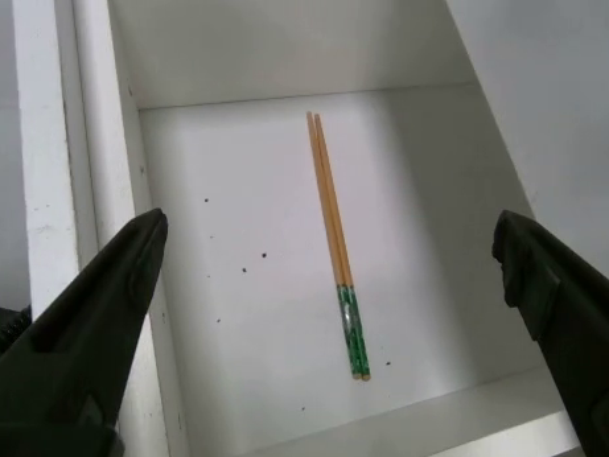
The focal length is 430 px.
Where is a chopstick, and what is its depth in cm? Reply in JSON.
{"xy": [353, 332], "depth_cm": 32.8}
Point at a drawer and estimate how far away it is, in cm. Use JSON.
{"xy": [175, 82], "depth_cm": 34.2}
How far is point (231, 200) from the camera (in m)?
0.352
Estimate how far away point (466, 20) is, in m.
0.225
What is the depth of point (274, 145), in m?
0.370
